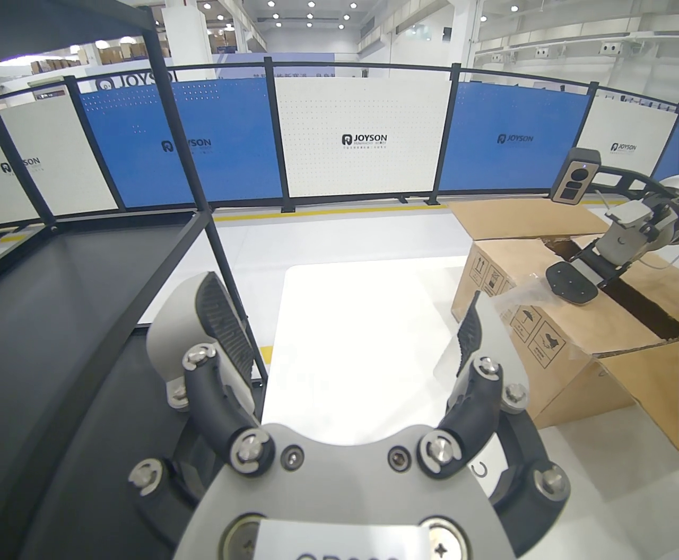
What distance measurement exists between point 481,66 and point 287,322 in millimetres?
6214

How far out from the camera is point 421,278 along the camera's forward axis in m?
0.596

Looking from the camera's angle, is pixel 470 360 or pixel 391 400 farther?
pixel 391 400

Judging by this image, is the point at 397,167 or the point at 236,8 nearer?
the point at 397,167

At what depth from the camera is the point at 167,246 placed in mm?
437

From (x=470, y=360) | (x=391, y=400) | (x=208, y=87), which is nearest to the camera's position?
(x=470, y=360)

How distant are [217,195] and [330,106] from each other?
1305mm

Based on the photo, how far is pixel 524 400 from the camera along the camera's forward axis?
80mm

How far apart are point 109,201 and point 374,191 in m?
2.521

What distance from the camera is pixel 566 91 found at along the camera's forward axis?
2.133 m

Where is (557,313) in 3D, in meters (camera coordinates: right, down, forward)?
(0.238, 0.037, 0.275)

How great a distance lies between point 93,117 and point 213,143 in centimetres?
92.5

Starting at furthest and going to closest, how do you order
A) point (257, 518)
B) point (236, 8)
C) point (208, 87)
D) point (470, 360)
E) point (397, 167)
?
point (236, 8), point (397, 167), point (208, 87), point (470, 360), point (257, 518)

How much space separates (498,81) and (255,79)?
6.646ft

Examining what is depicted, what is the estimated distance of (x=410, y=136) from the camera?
2257 mm

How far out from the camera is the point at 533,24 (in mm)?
3912

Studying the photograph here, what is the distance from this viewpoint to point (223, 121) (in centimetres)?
201.2

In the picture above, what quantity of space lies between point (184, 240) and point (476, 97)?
2.640 metres

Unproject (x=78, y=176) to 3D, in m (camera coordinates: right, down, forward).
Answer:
(-2.351, -0.913, 2.055)

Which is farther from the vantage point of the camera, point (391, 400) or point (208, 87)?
point (208, 87)

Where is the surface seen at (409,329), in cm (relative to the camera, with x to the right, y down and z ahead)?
(11.9, 9.0, 47.5)

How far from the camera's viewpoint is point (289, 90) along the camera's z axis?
195.3cm

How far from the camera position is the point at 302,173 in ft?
7.752
